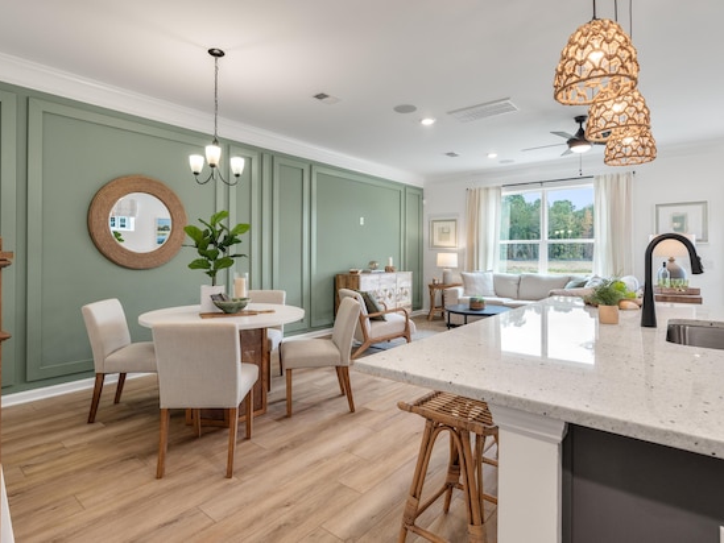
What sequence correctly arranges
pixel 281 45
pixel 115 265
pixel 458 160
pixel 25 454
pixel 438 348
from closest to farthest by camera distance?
pixel 438 348 → pixel 25 454 → pixel 281 45 → pixel 115 265 → pixel 458 160

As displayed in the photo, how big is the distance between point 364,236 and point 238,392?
4.78m

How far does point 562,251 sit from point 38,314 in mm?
7208

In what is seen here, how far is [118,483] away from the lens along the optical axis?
2139mm

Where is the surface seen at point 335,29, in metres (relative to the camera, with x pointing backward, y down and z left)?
(-2.84, -1.68, 0.19)

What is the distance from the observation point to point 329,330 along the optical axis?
611cm

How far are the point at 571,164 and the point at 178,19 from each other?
615cm

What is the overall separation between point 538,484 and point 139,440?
2.60m

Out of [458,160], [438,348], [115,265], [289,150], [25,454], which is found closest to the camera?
[438,348]

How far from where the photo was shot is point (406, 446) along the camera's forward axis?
2623 mm

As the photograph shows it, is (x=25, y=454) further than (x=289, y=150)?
No

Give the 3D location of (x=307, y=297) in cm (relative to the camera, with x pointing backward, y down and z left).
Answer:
(-579, 37, 78)

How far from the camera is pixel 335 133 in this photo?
5.23 metres

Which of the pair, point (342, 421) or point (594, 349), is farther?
point (342, 421)

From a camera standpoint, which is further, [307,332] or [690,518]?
[307,332]

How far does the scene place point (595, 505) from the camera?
0.89 metres

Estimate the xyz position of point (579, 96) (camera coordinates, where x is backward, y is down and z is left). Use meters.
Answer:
(-1.67, -0.70, -0.87)

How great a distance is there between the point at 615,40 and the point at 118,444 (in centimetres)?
328

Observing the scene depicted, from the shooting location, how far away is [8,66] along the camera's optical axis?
3155 mm

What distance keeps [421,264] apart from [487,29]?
569 centimetres

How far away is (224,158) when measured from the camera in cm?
468

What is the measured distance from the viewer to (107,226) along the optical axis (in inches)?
146

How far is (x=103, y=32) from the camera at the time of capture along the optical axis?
2.82 metres
